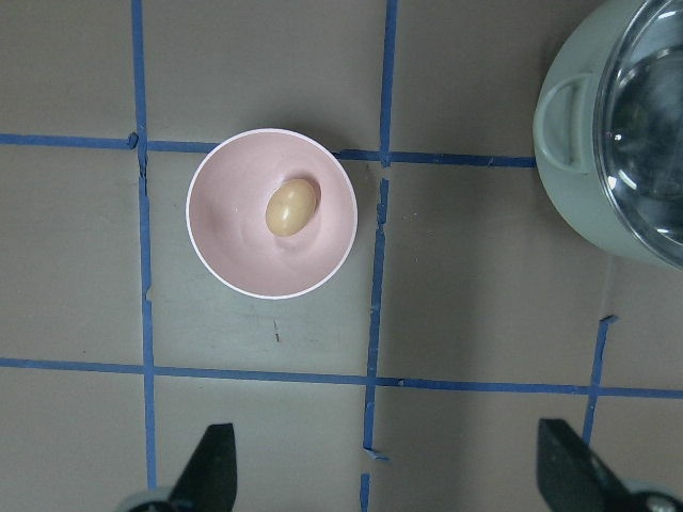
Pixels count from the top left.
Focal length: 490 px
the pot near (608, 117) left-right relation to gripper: Right
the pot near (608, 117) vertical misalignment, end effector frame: Up 13.5 cm
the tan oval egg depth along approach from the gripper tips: 30.9 cm
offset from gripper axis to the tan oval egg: Left 6.5 cm / up 6.9 cm
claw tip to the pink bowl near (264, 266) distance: 33.1 cm
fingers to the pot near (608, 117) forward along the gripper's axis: 21.2 cm
